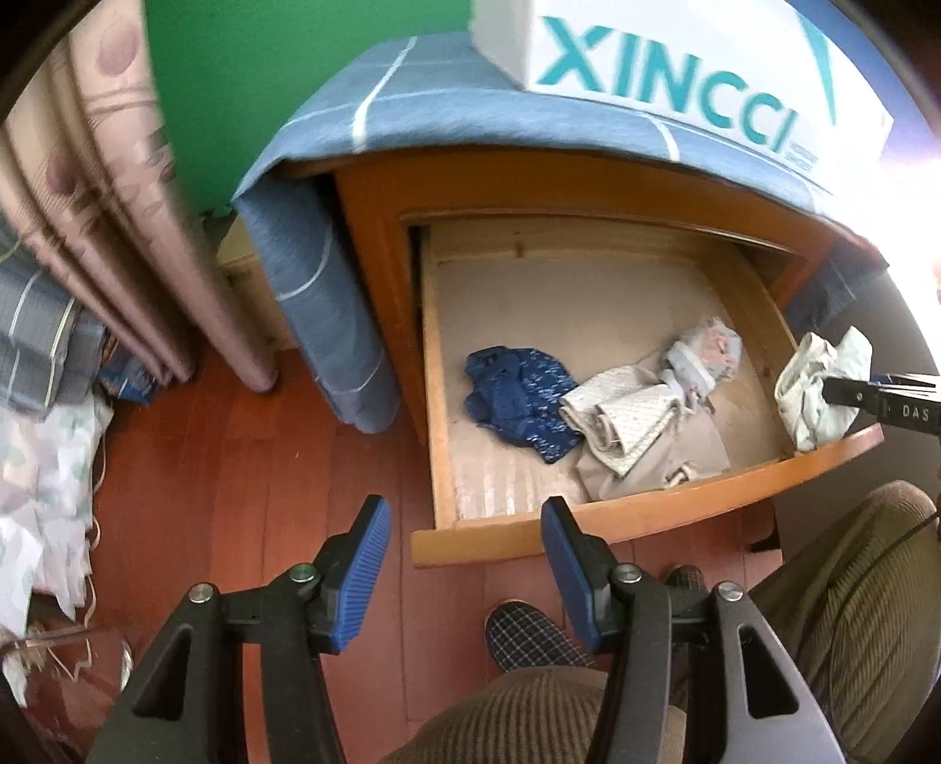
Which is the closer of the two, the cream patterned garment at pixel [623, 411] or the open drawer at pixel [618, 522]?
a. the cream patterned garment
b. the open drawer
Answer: b.
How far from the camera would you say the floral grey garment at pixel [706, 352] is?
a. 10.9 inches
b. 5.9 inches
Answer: a.
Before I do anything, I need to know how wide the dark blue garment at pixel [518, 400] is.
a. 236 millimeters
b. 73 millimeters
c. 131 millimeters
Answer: b.
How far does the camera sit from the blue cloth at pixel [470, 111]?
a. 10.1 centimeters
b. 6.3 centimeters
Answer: a.
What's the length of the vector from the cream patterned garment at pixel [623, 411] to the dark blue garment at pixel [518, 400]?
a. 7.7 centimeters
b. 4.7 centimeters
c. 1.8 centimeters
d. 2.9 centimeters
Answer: a.
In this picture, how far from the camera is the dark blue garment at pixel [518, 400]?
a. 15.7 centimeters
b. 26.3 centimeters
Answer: b.
